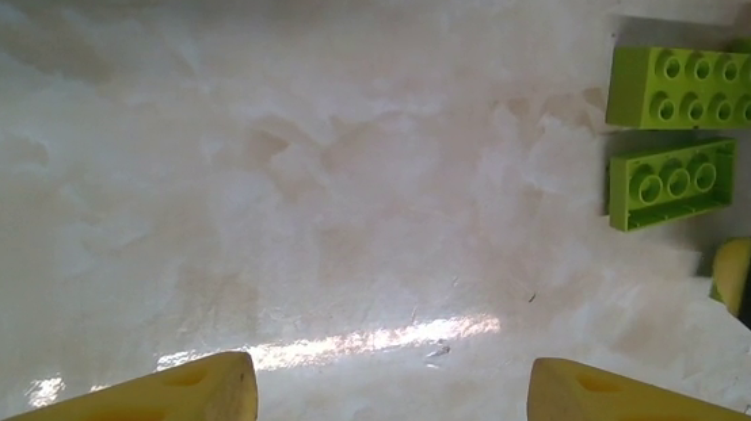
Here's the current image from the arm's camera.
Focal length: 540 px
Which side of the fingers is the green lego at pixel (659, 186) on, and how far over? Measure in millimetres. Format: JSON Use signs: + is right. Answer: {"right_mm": 113}
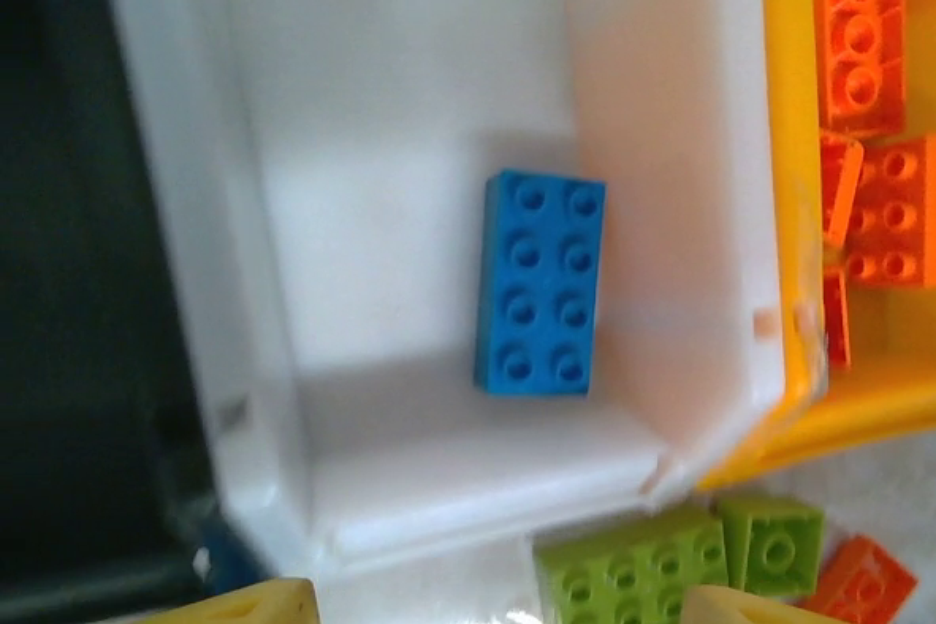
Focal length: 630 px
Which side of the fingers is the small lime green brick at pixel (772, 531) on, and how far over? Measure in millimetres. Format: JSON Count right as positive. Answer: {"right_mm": 96}
